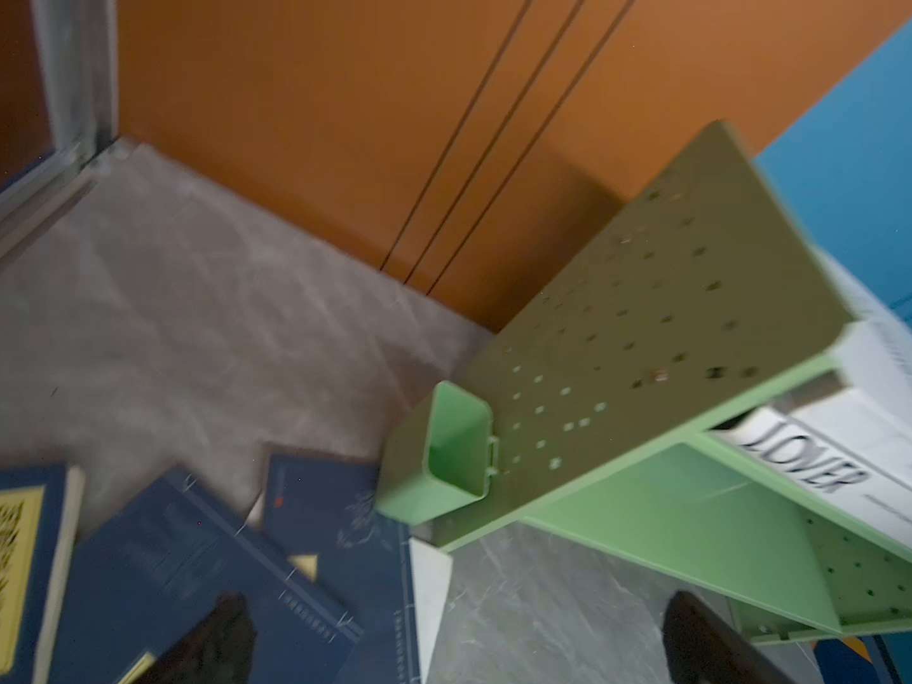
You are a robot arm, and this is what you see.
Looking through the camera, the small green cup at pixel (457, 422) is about 416 millimeters away.
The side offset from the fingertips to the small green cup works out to 1 millimeter to the right.
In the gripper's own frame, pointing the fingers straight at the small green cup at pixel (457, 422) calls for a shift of 1 millimeter right and 138 millimeters down.
